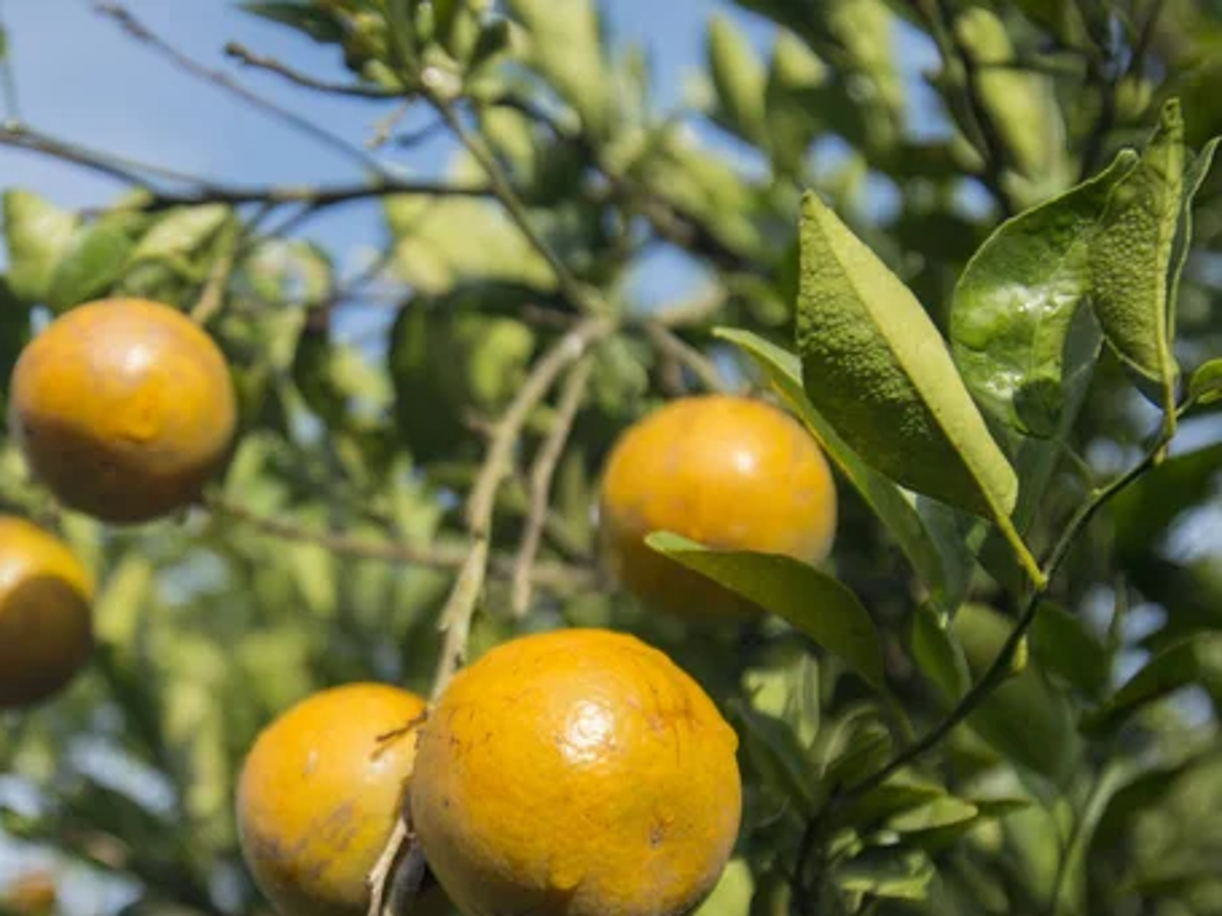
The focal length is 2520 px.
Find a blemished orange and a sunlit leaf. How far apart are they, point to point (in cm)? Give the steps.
Blemished orange: at (576, 793), depth: about 54.3 cm
Sunlit leaf: at (788, 597), depth: about 56.9 cm
Gap in the image plane: about 6.5 cm
Depth gap = 56.9 - 54.3 = 2.6 cm
Distance = sqrt(gap in the image plane^2 + depth gap^2) = sqrt(6.5^2 + 2.6^2) = 7.0 cm
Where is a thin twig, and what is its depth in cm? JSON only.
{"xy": [468, 589], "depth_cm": 61.6}
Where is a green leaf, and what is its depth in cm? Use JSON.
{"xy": [890, 374], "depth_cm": 50.5}
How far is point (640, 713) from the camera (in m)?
0.55
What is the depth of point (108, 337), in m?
0.69
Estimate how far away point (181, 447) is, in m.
0.70
